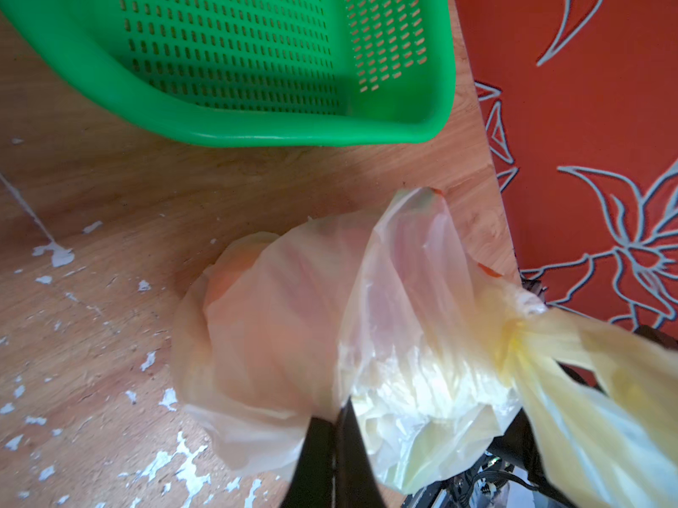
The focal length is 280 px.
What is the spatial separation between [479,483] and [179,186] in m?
0.516

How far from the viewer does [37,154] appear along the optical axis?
0.152 m

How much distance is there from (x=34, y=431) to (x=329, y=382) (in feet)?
0.585

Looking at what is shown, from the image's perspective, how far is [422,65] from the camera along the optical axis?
0.779ft

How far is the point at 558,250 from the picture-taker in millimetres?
552

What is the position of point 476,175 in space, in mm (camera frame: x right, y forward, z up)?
(215, 449, 116)

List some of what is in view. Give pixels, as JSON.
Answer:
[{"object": "knot", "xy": [513, 335]}]

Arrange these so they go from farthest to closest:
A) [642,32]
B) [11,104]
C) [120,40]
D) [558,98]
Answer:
[558,98] → [642,32] → [120,40] → [11,104]

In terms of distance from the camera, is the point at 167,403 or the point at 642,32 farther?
the point at 642,32

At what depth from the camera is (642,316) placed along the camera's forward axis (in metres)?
0.503

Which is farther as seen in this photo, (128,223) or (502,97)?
(502,97)

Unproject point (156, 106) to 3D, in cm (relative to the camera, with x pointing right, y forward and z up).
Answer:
(-7.1, 10.6, 5.3)

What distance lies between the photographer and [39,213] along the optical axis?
15.2 centimetres

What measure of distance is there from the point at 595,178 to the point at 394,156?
377 mm

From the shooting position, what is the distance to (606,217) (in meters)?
0.480

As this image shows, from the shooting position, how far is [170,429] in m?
0.189

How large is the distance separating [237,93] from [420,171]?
0.236 metres

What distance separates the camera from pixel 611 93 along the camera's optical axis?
16.40 inches
